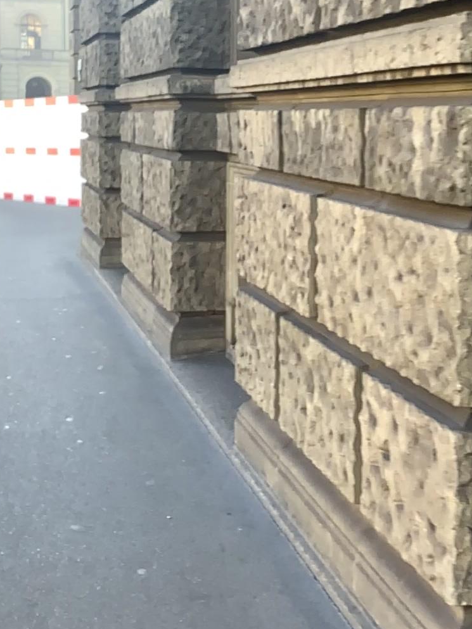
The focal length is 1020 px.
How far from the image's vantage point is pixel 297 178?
12.1ft

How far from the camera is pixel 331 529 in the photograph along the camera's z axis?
3.57 meters

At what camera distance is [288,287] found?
3.84m

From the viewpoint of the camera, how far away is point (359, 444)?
320 cm

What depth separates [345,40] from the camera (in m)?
3.10

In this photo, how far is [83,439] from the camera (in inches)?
196

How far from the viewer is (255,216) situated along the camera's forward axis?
169 inches

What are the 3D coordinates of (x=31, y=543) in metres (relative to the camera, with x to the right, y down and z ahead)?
(-0.74, 0.83, 3.84)

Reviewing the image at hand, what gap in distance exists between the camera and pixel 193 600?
3.39 meters

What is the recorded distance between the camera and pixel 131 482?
14.5 feet

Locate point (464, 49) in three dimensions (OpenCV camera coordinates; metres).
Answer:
(0.59, -0.69, 2.57)
